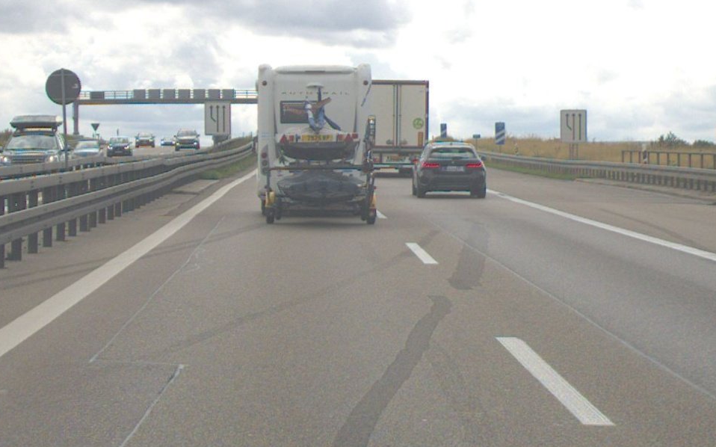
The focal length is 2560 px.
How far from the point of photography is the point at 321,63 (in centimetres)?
4791

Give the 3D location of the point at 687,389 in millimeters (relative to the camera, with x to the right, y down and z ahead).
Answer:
(2011, 1001, 15677)

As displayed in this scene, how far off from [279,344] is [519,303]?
199 inches

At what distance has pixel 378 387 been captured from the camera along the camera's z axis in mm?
15582

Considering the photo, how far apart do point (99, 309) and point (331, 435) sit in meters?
9.77

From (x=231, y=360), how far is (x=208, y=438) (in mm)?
4484

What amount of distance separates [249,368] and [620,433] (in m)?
4.18

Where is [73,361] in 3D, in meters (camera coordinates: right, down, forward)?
(-1.91, 0.92, 17.16)

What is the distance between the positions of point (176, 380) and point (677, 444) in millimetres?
4063

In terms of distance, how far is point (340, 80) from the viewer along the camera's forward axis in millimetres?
47893

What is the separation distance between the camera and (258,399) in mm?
14718

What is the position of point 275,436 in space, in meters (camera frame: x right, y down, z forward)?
(-0.42, 1.07, 13.03)

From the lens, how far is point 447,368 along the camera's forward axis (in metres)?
16.9

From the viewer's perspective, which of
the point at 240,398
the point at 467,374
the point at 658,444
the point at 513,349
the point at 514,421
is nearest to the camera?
the point at 658,444

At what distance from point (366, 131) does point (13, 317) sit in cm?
2052

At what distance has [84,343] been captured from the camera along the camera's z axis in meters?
18.7

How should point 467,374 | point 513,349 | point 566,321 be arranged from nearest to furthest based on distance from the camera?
point 467,374, point 513,349, point 566,321

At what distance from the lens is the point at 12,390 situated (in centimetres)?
1539

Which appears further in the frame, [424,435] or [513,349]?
[513,349]

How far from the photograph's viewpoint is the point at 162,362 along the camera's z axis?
56.0ft

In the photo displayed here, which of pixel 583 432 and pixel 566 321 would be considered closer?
pixel 583 432

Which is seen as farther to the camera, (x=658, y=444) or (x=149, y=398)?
(x=149, y=398)

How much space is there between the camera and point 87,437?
509 inches
